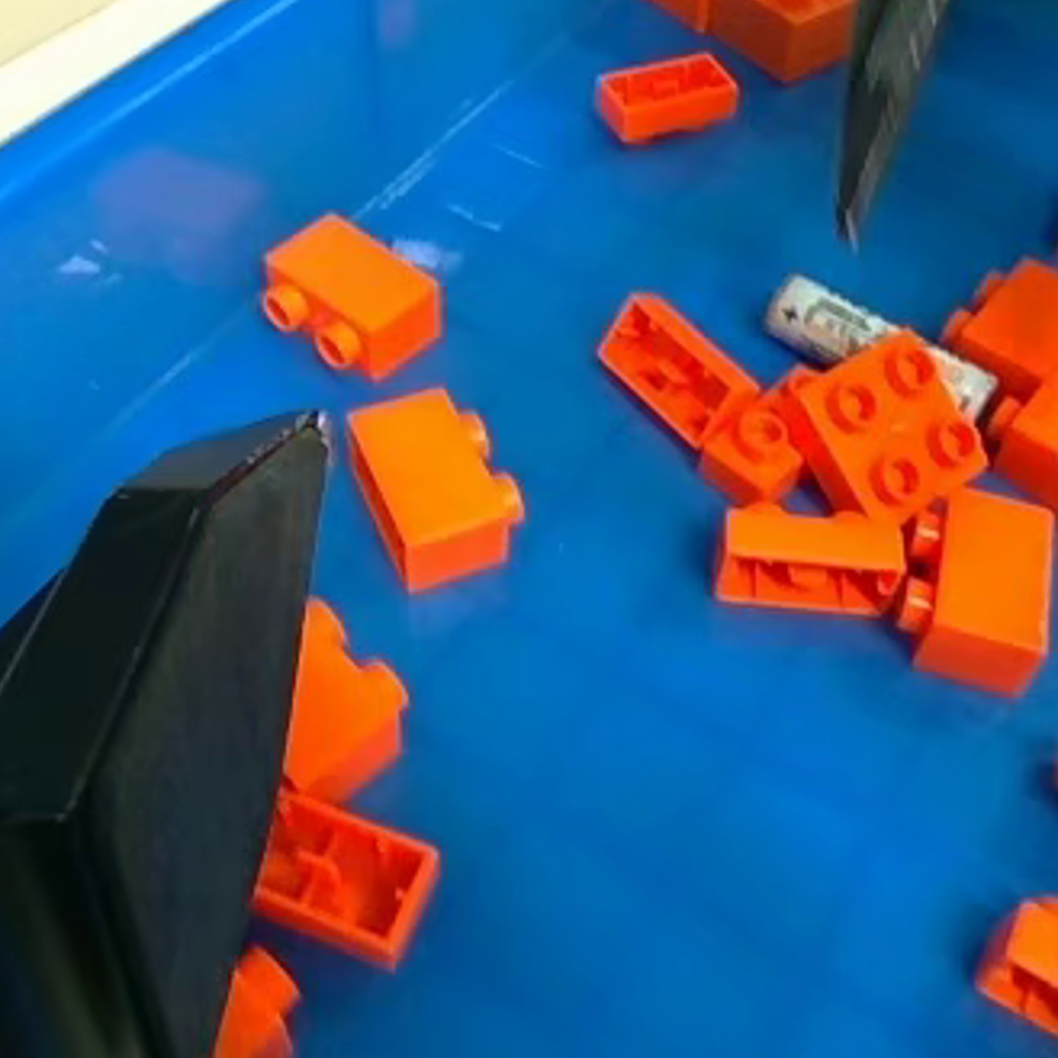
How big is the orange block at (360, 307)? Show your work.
Physical size ~ 3.5 cm
Opposite edges: (273, 248), (422, 349)
Apparent size = sqrt((422 - 273)**2 + (349 - 248)**2) = 180 px
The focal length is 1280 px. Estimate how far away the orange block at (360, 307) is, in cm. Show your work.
Depth = focal length * physical size / apparent size = 1280 * 3.5 / 180 = 24.9 cm
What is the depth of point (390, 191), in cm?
28.4
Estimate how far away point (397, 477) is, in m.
0.217
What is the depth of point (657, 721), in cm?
20.6
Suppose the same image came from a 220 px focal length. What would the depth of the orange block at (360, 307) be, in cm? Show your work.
Depth = focal length * physical size / apparent size = 220 * 3.5 / 180 = 4.3 cm
